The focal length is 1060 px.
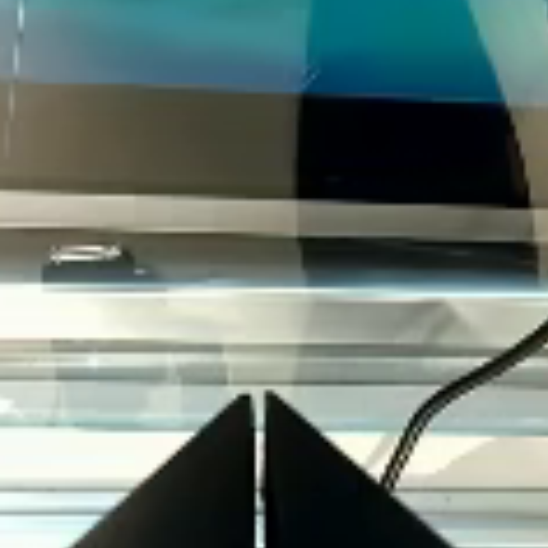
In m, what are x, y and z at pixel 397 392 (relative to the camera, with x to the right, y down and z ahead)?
(0.050, 0.048, 0.435)

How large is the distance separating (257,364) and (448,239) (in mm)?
89

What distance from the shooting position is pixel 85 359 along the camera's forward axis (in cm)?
41.2

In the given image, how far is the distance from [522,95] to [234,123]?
4.41 inches

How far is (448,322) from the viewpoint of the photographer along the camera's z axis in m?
0.42

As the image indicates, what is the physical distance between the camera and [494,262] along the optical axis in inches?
16.41

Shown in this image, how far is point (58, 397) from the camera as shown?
415mm

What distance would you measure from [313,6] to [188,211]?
0.291ft

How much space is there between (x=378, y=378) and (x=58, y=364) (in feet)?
0.42

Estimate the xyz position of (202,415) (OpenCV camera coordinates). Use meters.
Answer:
(-0.028, 0.056, 0.419)

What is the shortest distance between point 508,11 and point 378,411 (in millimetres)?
164

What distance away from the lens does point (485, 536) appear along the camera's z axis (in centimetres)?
53.9

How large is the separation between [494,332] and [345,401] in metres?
0.07

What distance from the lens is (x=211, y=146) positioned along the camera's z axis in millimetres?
387

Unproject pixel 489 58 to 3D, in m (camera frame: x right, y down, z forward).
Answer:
(0.082, -0.082, 0.410)

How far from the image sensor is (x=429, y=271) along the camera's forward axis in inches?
16.23

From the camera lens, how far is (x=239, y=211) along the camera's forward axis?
389 millimetres

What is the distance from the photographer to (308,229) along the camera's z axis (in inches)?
15.68
